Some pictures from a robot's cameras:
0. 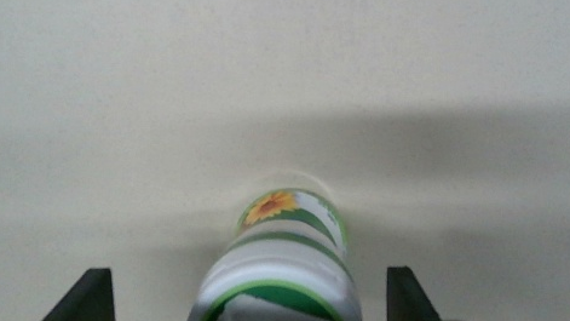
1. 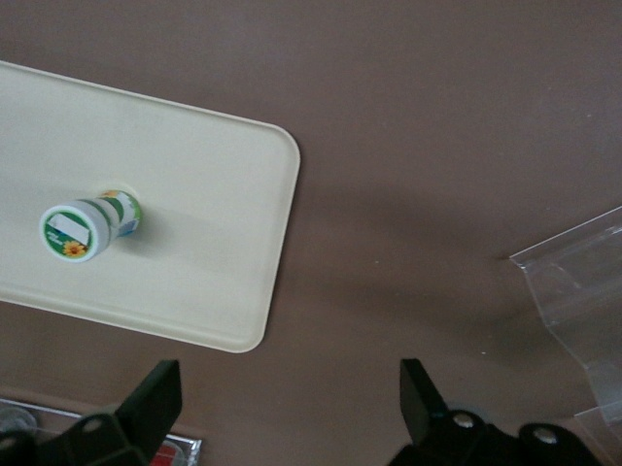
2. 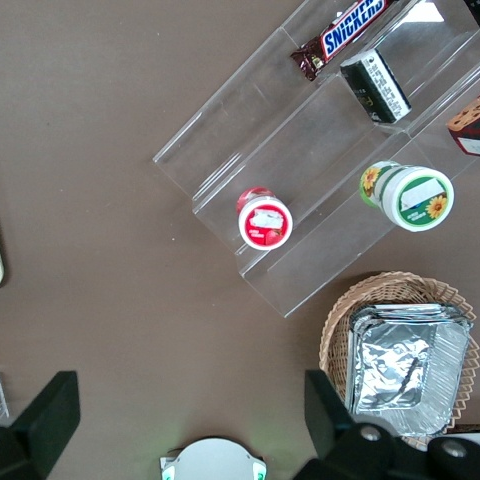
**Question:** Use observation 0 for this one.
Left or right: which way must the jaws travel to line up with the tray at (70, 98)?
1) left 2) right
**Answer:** 1

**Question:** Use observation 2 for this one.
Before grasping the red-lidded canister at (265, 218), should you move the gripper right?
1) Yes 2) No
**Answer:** 1

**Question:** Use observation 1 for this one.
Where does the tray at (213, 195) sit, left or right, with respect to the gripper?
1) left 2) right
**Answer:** 1

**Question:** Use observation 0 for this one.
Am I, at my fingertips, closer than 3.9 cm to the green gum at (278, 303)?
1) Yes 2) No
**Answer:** 1

